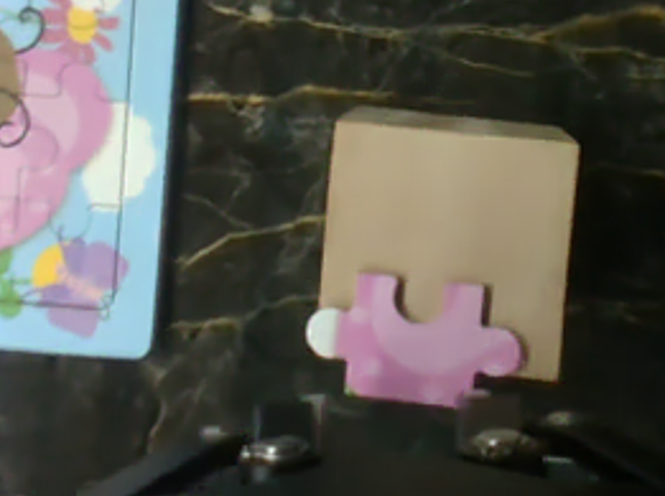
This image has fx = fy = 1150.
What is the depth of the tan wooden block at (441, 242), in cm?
27.9
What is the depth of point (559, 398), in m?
0.339
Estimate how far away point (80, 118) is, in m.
0.337
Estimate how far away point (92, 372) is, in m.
0.343
